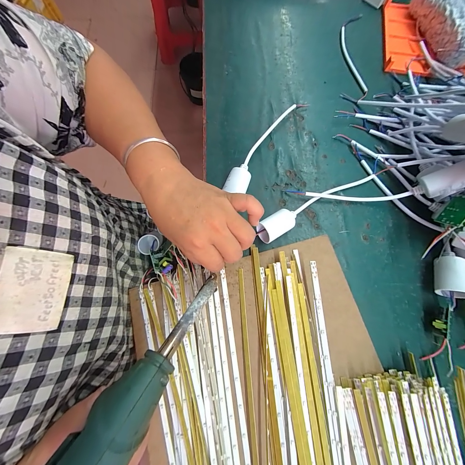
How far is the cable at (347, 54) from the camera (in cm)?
35.1
